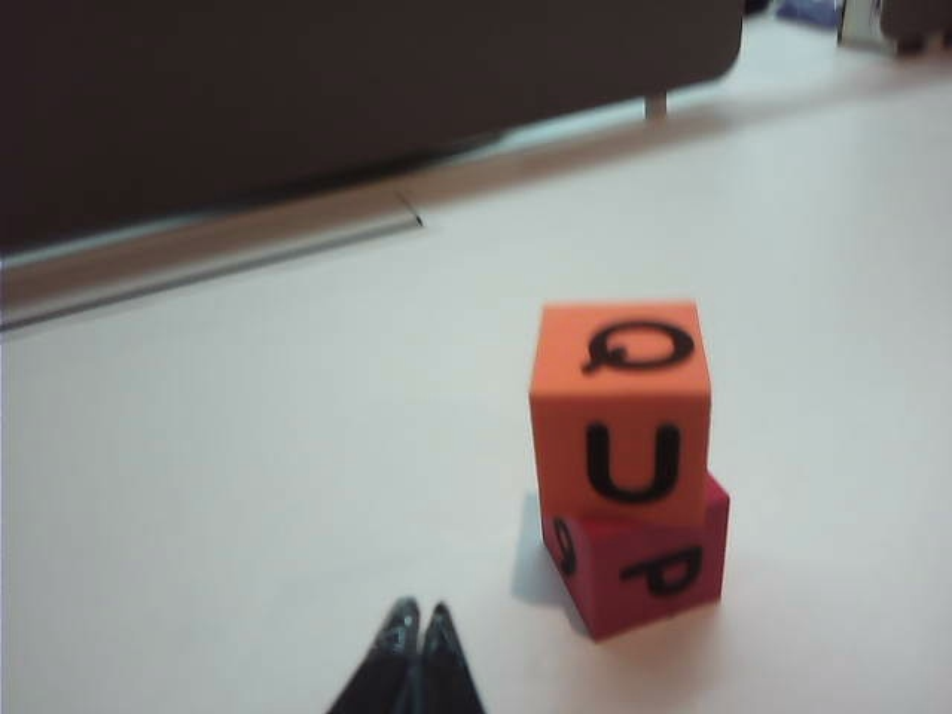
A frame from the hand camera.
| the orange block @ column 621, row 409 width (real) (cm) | 5.1 |
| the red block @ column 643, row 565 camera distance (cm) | 22.9 |
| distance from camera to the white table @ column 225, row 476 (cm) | 34.5 |
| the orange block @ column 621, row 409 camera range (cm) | 19.8 |
